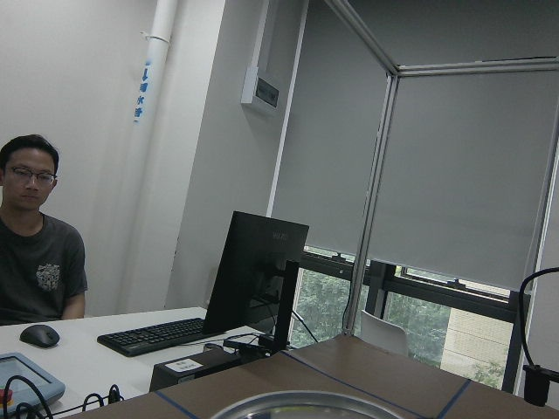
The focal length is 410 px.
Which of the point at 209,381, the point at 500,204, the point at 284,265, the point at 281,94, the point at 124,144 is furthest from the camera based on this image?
the point at 281,94

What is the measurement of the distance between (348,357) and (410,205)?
5.324 ft

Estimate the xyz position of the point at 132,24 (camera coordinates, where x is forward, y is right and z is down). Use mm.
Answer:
(2474, -899, -1140)

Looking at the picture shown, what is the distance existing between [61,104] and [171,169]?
672 millimetres

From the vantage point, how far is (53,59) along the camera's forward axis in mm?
2133

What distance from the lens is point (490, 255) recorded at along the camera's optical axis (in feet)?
7.61

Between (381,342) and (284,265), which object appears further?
(381,342)

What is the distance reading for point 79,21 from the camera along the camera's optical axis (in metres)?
2.21

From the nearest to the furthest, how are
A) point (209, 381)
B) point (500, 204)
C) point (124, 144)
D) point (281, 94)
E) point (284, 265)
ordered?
point (209, 381), point (284, 265), point (500, 204), point (124, 144), point (281, 94)

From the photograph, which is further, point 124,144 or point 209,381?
point 124,144

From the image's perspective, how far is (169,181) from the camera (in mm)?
2401

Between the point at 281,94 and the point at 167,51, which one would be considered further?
the point at 281,94

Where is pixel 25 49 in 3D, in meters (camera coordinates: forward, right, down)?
(2.015, -1.268, -0.810)

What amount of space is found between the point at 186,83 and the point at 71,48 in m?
0.63

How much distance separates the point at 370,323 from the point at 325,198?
3.531ft

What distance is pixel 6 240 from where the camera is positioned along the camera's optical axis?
54.32 inches

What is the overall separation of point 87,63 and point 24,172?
119.1cm

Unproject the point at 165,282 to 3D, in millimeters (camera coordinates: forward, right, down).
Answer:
(2322, -652, 408)

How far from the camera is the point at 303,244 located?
141.8cm

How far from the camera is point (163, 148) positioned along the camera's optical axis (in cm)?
245.2

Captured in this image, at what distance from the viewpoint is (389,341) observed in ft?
6.54

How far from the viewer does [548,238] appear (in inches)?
84.50

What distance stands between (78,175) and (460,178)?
225.3cm
